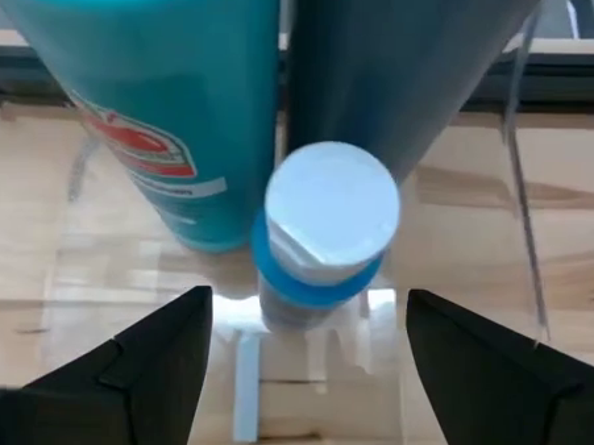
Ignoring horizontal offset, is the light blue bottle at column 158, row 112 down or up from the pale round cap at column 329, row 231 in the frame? up
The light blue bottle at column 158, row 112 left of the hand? yes
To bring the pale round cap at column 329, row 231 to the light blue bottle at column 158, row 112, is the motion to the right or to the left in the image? left
